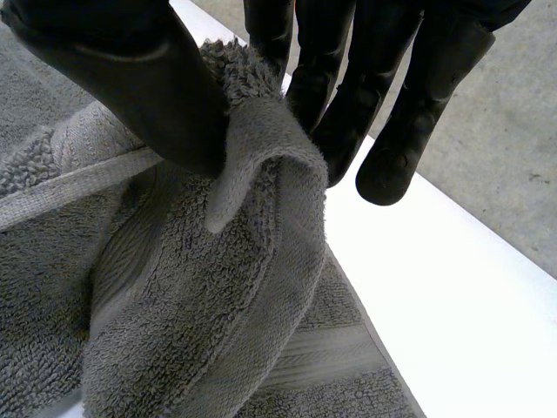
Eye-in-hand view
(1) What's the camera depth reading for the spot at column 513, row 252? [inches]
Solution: ~21.5in.
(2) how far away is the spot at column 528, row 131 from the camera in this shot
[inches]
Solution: ~20.2in.
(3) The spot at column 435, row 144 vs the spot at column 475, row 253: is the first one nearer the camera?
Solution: No.
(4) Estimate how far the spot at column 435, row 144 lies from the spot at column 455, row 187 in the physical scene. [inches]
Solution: ~3.2in.
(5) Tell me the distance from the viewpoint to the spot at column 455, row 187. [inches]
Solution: ~23.4in.
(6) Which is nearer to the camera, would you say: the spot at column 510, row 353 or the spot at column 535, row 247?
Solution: The spot at column 510, row 353.
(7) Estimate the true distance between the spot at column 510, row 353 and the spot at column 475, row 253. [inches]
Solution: ~6.1in.
